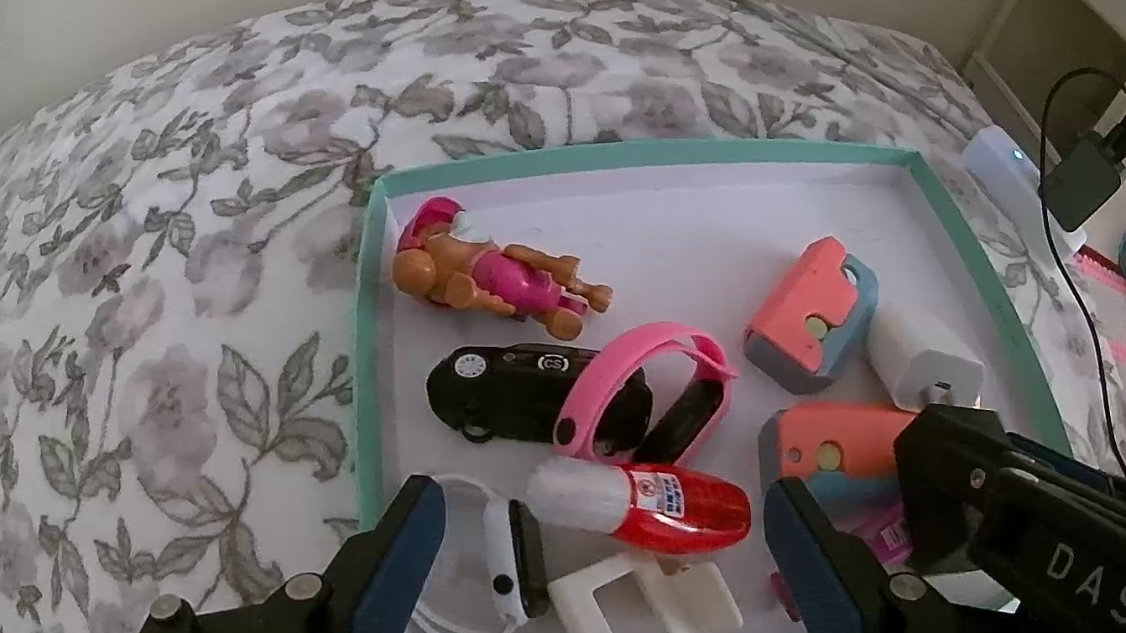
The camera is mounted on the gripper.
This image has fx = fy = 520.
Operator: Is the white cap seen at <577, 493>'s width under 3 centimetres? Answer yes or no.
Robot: Yes
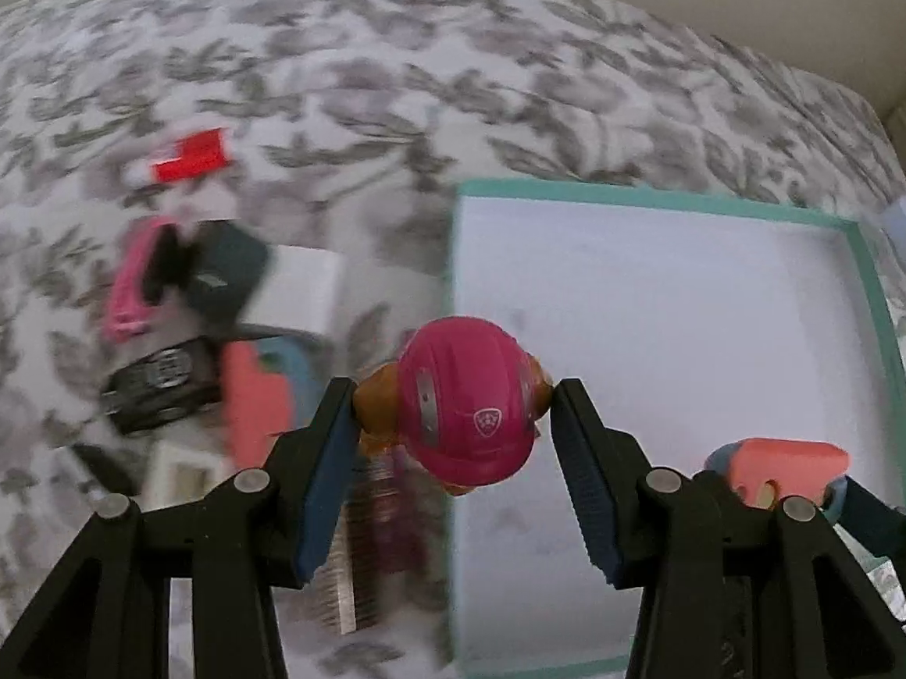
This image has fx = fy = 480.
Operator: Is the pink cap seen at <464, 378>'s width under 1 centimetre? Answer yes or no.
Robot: No
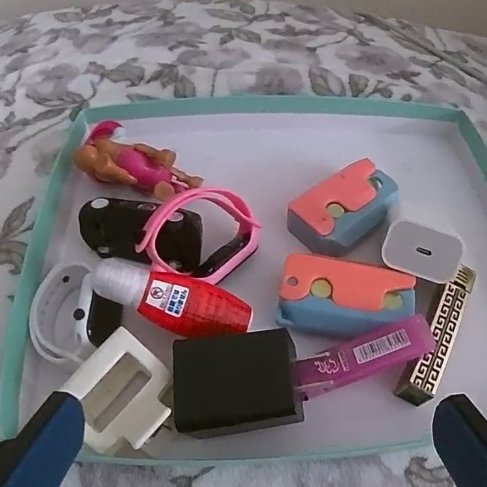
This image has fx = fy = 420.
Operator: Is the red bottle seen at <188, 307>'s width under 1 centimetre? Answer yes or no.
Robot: No
